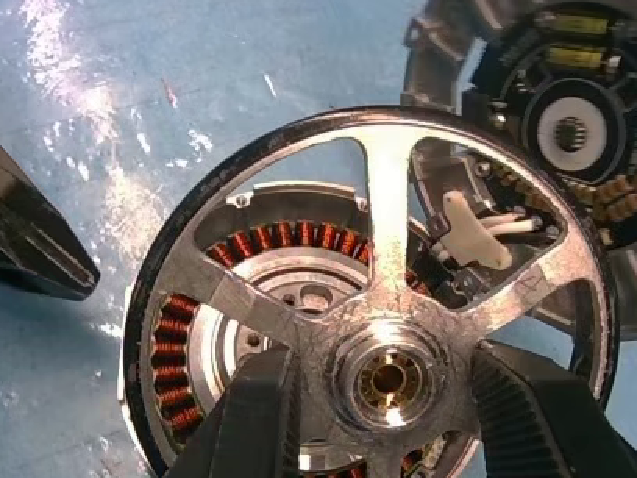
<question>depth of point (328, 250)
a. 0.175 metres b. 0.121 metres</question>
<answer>b</answer>
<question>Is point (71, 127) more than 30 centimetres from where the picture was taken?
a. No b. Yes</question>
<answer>a</answer>
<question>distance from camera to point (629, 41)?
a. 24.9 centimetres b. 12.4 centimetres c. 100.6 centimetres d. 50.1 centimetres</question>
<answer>b</answer>
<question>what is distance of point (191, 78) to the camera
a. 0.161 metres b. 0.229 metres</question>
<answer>b</answer>
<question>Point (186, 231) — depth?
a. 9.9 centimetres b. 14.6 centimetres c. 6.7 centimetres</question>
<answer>a</answer>
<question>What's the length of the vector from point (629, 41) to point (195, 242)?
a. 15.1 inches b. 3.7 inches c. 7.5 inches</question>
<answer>b</answer>
